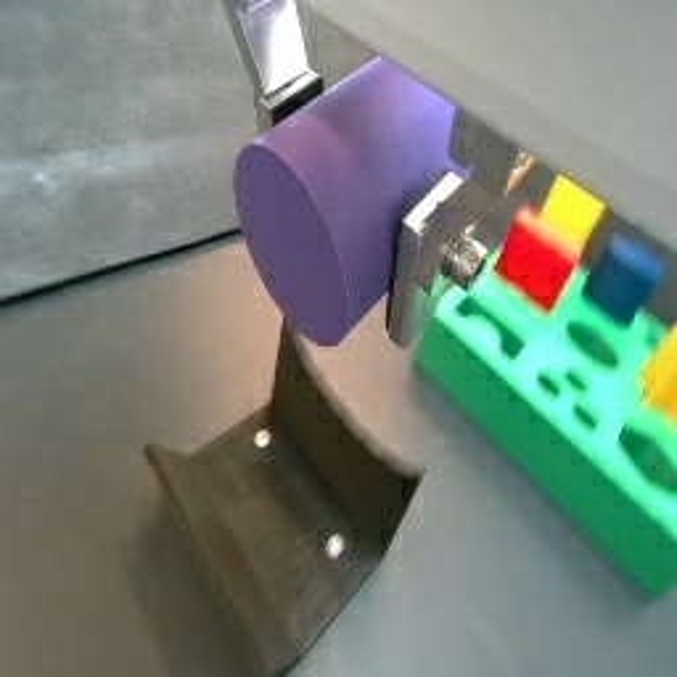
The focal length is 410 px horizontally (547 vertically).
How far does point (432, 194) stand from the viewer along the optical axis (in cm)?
11.5

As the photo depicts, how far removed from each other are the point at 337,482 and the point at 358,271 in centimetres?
18.4

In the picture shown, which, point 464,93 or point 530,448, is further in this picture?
point 530,448

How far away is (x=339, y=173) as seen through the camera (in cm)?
11.6

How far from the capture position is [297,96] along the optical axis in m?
0.147

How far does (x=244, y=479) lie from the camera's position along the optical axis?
0.277 meters

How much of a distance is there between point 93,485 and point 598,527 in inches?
14.30

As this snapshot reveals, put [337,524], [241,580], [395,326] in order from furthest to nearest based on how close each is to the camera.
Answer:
[337,524], [241,580], [395,326]

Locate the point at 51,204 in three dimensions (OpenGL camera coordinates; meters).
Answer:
(-0.232, 0.083, -0.340)

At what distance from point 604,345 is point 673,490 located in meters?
0.121

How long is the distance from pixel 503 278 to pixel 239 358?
27.3 cm

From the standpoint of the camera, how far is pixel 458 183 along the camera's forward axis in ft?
0.374

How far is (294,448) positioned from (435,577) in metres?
0.116

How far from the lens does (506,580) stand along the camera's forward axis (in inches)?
11.29

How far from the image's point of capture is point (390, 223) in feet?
0.412

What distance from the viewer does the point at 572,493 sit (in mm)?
323

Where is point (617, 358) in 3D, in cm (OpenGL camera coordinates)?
(27.6, -1.4, -39.3)

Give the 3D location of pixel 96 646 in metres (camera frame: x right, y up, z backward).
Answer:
(-0.121, -0.120, -0.211)

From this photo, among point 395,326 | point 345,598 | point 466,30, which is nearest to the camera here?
point 466,30

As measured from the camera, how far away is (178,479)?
0.241 meters

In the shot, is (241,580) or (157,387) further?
(157,387)

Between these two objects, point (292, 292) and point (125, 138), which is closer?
point (292, 292)
